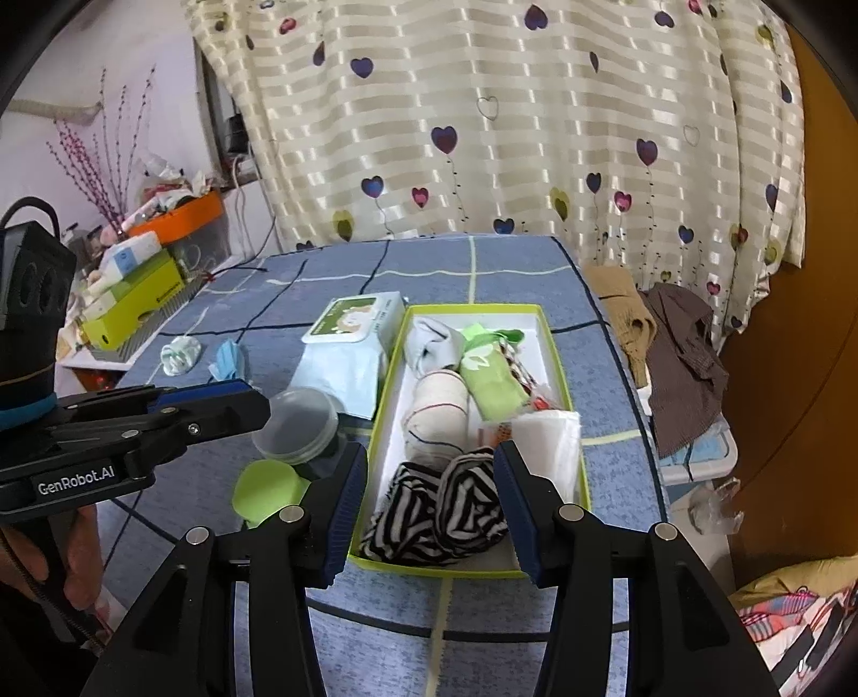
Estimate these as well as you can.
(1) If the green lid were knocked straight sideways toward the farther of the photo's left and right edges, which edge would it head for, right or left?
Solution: right
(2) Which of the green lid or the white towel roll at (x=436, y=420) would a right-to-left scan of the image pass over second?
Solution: the green lid
